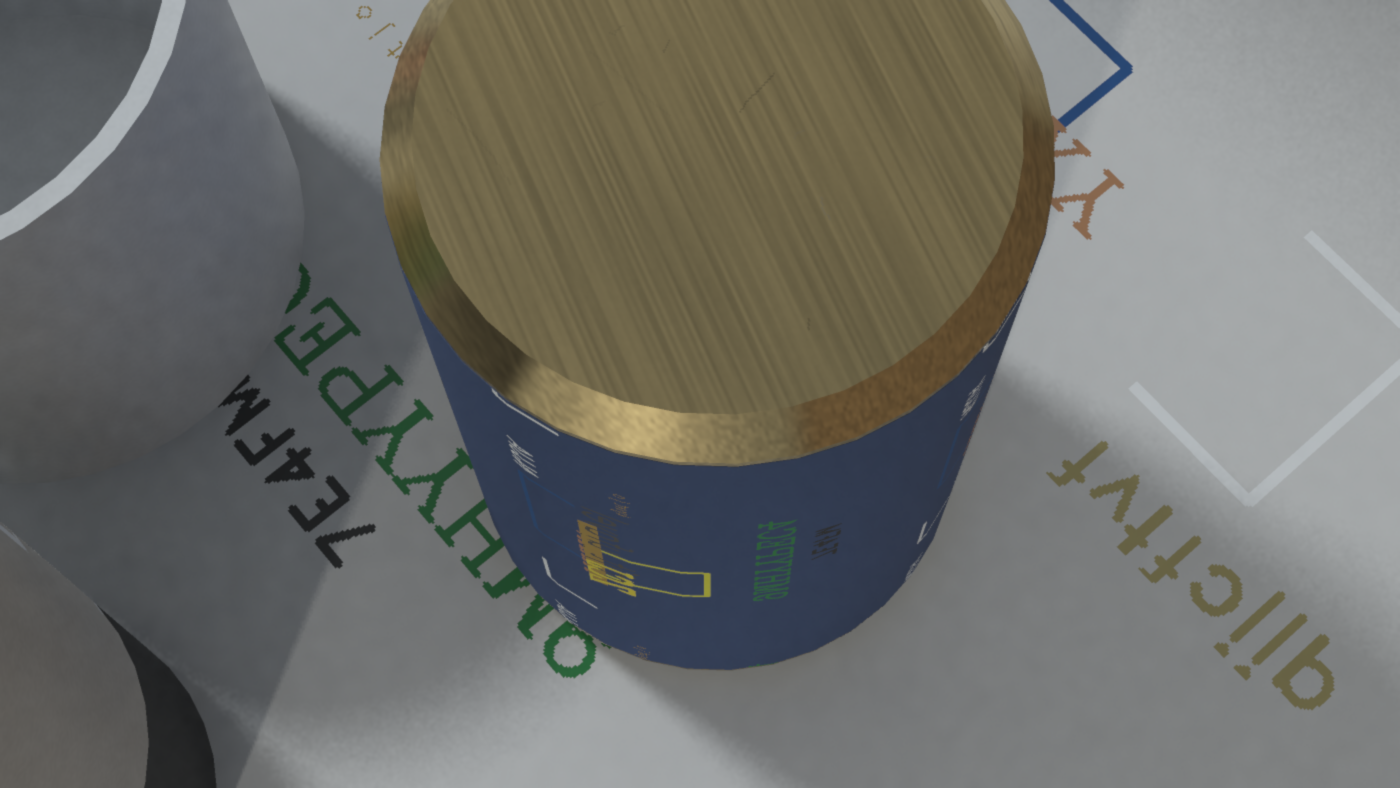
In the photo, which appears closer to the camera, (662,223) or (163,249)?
(662,223)

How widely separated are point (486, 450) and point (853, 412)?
57 mm

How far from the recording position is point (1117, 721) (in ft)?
1.023

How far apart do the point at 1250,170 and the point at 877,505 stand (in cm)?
12.8

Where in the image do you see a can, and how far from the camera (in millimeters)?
[717,291], 217 millimeters

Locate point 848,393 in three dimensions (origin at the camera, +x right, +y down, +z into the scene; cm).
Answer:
(1.5, 0.0, 21.3)

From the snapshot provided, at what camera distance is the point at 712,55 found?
0.742 feet

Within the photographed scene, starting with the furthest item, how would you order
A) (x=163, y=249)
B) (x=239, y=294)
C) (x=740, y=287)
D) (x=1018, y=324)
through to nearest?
1. (x=1018, y=324)
2. (x=239, y=294)
3. (x=163, y=249)
4. (x=740, y=287)

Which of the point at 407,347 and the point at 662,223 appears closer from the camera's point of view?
the point at 662,223

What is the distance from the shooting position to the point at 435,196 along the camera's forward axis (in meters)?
0.221

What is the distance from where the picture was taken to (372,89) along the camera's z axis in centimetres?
34.9

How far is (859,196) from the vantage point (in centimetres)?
22.0

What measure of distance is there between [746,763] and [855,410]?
110 mm

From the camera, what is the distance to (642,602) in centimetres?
27.6

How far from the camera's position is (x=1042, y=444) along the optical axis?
32.7 cm

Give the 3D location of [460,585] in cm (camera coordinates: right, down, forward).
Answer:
(-3.7, 3.0, 32.0)

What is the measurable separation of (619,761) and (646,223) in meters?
0.117

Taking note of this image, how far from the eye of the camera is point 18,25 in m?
0.349
